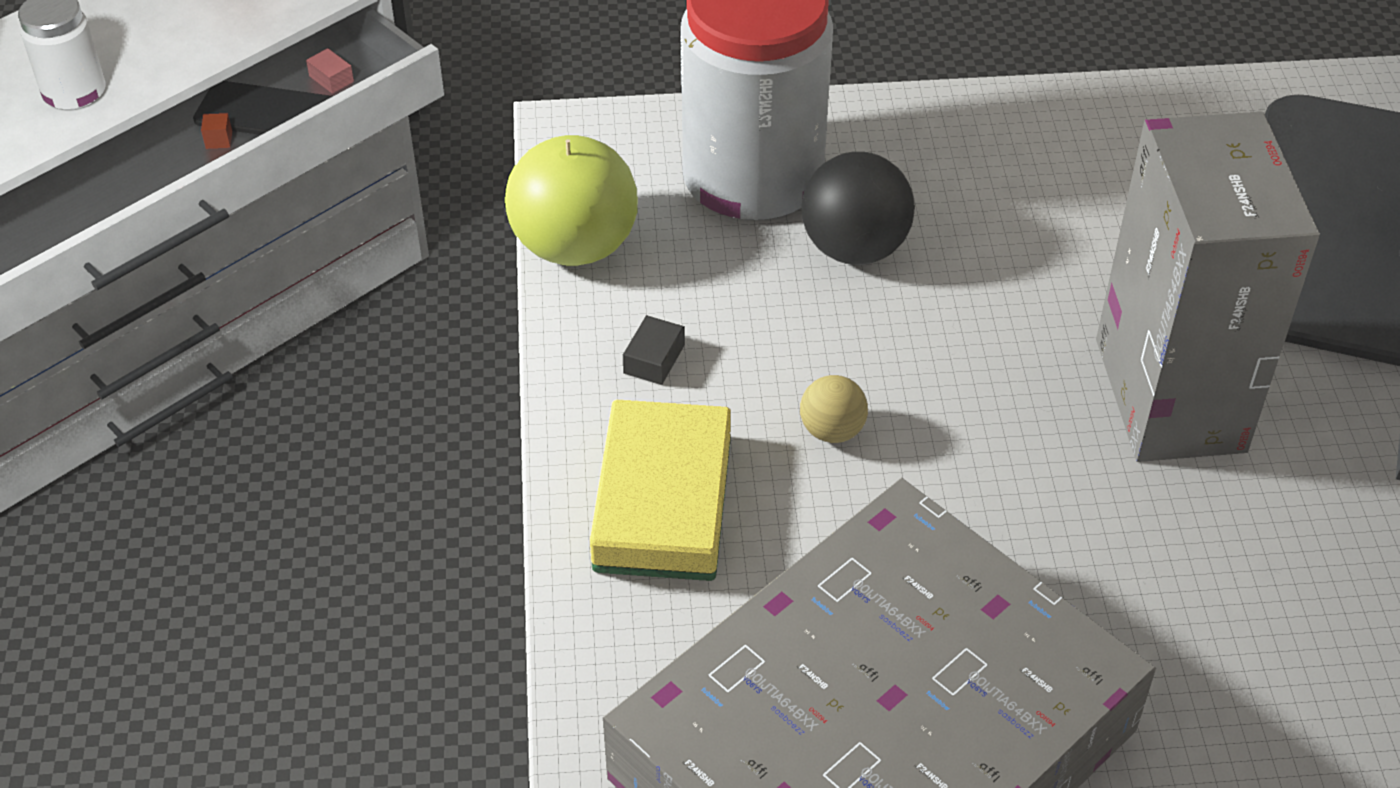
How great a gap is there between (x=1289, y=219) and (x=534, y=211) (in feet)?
1.371

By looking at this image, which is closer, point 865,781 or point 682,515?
point 865,781

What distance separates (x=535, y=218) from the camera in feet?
3.615

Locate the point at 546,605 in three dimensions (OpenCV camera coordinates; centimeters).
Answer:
(-7.9, 10.8, 98.3)

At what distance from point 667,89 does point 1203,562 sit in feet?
5.876

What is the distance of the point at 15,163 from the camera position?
1.952 m

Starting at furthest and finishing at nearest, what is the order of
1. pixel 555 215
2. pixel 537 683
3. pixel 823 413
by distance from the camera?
pixel 555 215, pixel 823 413, pixel 537 683

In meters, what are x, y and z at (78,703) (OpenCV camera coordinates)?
(-0.654, 0.326, 2.019)

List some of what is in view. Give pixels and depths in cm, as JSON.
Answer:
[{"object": "ball", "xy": [858, 208], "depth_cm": 109.9}]

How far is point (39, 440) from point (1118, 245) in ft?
4.856

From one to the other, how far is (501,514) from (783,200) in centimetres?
109.4

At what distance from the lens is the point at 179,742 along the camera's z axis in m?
1.987

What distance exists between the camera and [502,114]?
8.702 ft

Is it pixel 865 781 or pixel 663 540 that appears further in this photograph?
pixel 663 540

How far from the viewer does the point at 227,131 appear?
2077 mm

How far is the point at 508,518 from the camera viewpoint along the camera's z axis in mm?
2182

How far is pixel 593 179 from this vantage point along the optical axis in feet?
3.607

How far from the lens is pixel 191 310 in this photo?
7.230 feet
